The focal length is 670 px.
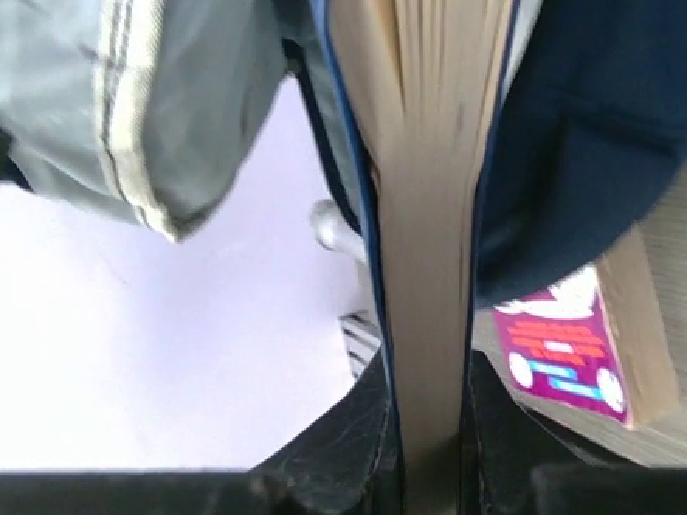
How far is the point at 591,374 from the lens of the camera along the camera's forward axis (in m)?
0.352

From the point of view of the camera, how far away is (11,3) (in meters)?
0.188

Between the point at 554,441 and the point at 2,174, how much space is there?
0.187 metres

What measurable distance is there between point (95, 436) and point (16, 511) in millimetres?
738

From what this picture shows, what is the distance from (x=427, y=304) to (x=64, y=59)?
0.145m

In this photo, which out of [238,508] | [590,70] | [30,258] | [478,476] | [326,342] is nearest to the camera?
[238,508]

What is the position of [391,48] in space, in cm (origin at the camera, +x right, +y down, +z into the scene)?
(0.6, -2.3, 7.5)

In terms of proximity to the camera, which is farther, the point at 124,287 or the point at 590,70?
the point at 124,287

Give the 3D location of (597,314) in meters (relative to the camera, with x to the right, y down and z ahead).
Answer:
(0.132, 0.029, 0.331)

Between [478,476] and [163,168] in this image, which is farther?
[163,168]

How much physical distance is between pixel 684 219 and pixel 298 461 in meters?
0.271

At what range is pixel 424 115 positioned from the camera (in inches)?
3.10

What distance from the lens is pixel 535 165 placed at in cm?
23.8

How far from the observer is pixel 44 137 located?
212 mm

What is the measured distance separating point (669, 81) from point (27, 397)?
65.7cm

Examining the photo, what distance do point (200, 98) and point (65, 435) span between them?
0.578m

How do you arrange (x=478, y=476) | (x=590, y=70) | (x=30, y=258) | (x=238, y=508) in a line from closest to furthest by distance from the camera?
(x=238, y=508), (x=478, y=476), (x=590, y=70), (x=30, y=258)

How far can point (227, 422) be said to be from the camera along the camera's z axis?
76.7 cm

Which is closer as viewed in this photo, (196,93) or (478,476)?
(478,476)

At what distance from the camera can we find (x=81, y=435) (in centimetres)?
71.0

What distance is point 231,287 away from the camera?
750 millimetres

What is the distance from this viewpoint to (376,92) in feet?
0.252

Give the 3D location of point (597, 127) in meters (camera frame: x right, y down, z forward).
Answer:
(0.087, -0.045, 0.221)
